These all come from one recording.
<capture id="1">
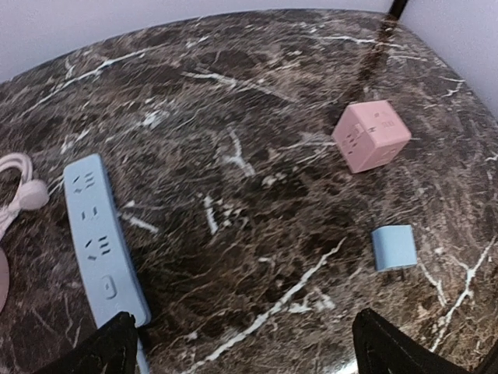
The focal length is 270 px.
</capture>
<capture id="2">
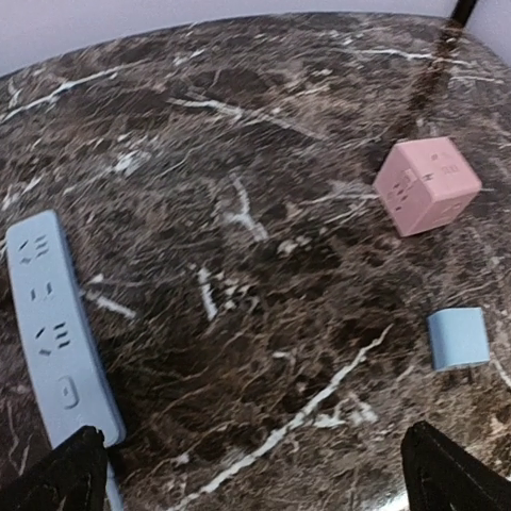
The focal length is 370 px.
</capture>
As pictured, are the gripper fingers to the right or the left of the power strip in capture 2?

right

